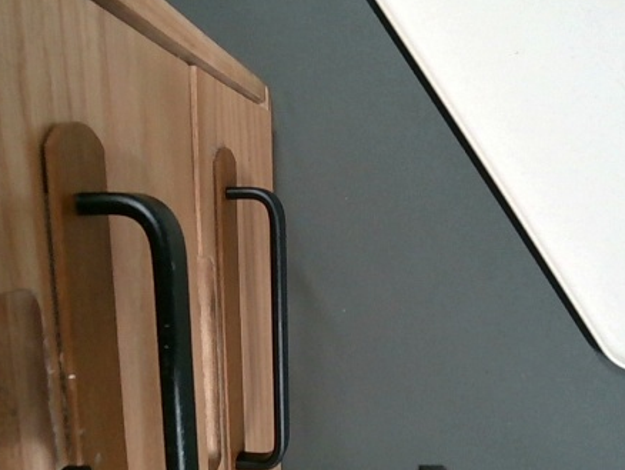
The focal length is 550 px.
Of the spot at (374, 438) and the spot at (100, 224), the spot at (374, 438) is lower.
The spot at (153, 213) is 0.279 m above the work surface.
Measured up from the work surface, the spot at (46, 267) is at 0.293 m.
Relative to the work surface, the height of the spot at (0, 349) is 0.315 m.
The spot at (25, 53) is 0.293 m above the work surface.
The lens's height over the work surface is 0.431 m.
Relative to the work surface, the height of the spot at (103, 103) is 0.252 m.
